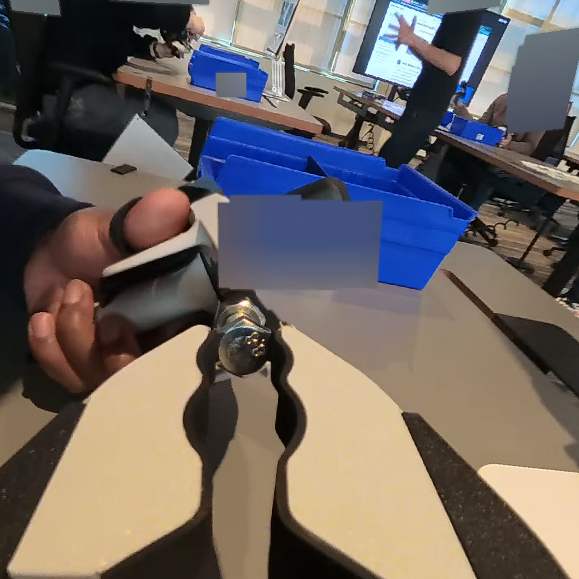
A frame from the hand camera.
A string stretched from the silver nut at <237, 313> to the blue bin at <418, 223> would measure 413 mm.
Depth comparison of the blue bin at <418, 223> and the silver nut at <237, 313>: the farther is the blue bin.
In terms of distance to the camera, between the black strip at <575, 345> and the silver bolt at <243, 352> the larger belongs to the black strip.
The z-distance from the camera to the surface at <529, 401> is 416 mm.
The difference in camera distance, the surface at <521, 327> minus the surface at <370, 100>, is -3741 mm.
